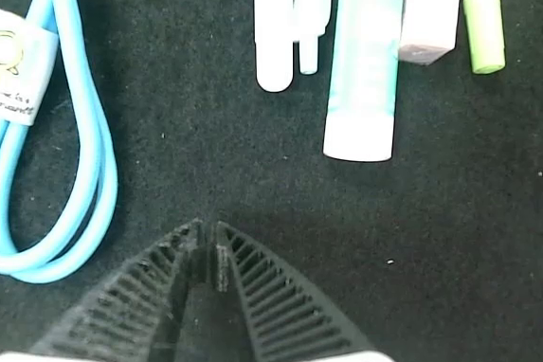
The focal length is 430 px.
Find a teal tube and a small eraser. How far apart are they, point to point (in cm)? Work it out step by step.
Teal tube: pixel (368, 64), depth ~ 13.5 cm
Small eraser: pixel (428, 8), depth ~ 13.8 cm
Difference in the image plane ~ 2.8 cm
Depth difference = 13.8 - 13.5 = 0.3 cm
Distance = sqrt(difference in the image plane**2 + depth difference**2) = sqrt(2.8**2 + 0.3**2) = 2.8 cm
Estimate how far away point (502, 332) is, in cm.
15.2
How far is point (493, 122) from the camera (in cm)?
15.3
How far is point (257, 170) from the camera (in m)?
0.149
